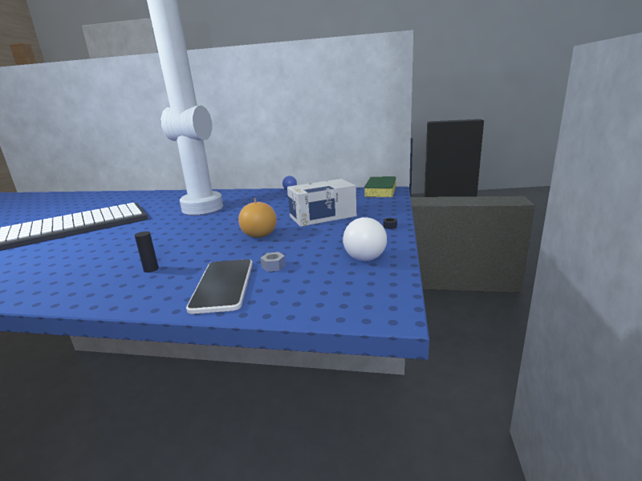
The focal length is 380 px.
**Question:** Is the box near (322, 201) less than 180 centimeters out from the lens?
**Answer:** Yes

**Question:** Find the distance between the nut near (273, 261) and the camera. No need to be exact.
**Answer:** 57 centimeters

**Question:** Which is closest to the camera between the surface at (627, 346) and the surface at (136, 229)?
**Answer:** The surface at (627, 346)

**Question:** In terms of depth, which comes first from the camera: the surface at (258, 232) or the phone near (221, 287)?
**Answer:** The phone near (221, 287)

